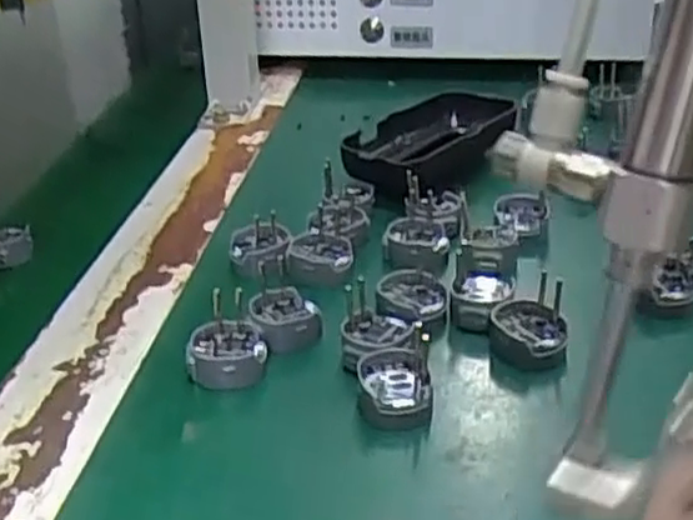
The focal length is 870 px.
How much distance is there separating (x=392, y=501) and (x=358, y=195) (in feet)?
0.671

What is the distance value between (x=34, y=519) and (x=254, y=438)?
0.072 m

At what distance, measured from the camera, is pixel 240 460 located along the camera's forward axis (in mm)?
278

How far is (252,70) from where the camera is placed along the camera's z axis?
24.05 inches

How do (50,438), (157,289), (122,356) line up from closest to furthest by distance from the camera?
(50,438), (122,356), (157,289)

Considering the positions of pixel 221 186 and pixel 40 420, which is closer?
pixel 40 420

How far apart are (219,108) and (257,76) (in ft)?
0.170

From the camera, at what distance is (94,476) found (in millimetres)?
274

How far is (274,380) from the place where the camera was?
0.315 m

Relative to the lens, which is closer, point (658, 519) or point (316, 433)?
point (658, 519)

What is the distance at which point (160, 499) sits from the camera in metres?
0.266

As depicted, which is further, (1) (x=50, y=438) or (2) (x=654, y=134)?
(1) (x=50, y=438)

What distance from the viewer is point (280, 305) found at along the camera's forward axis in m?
0.343

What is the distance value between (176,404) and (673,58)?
0.215m

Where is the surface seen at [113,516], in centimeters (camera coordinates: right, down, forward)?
(-7.0, 7.7, 26.0)

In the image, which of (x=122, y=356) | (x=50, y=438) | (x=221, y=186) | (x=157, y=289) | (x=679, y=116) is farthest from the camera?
(x=221, y=186)

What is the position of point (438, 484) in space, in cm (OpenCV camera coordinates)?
(2.8, 6.8, 26.5)

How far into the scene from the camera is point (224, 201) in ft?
1.487

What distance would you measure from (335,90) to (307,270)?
306mm

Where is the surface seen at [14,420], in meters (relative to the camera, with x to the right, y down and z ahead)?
(-0.115, 0.055, 0.298)

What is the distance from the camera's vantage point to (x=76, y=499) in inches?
10.44

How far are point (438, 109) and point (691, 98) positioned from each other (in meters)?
0.369

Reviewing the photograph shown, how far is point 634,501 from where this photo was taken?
0.545 feet
